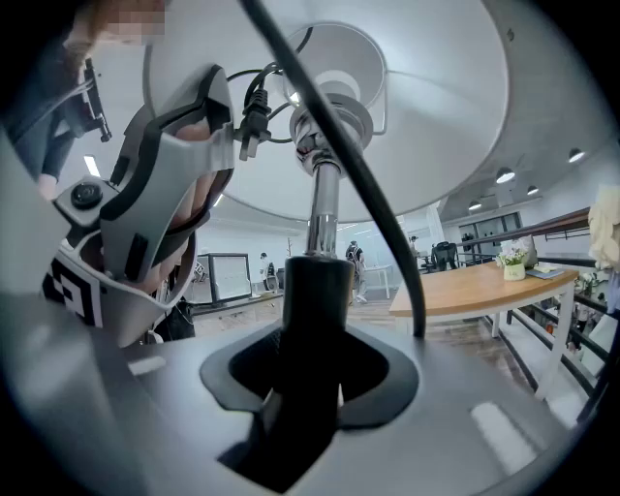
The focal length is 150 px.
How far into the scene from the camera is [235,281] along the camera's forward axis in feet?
3.98

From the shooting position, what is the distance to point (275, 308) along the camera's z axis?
3.56 meters

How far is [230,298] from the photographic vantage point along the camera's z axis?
1.12 metres

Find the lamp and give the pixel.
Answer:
(387,116)

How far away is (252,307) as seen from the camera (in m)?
1.17

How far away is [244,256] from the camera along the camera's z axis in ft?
4.46
